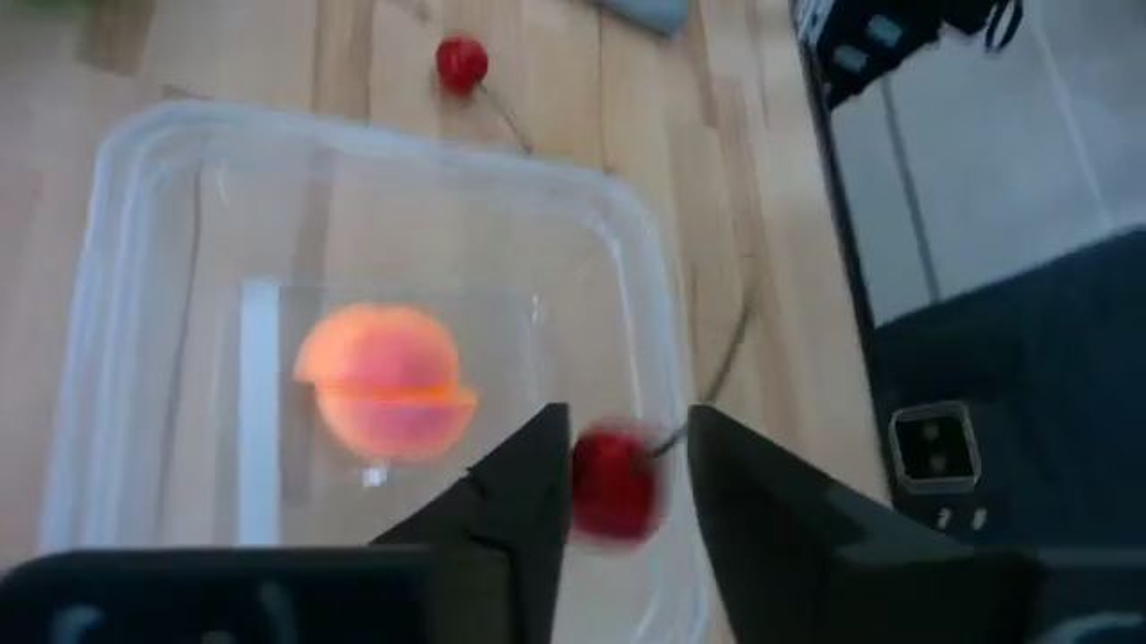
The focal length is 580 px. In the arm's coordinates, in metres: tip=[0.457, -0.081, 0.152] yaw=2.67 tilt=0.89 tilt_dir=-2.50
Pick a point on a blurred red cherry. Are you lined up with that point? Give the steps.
Blurred red cherry: at (615, 485)
Spot straight below the gripper: (631, 429)
Gap right in the image ≈ -0.005 m
Gap up in the image ≈ -0.010 m
Image right, in the arm's axes = (cos(yaw), sin(yaw)) = (cos(2.67), sin(2.67)) = (-0.891, 0.454)
Image up, in the arm's axes = (-sin(yaw), cos(yaw)) = (-0.454, -0.891)
Move = gap right * image right + gap up * image up = -0.005 * (-0.891, 0.454) + (-0.010) * (-0.454, -0.891) = (0.009, 0.007) m
Goal = tip + move = (0.457, -0.081) + (0.009, 0.007) = (0.466, -0.074) m
Length of the move = sqrt(0.009^2 + 0.007^2) = 0.011 m
Lined up (within 0.02 m)? 0.011 < 0.02, so yes
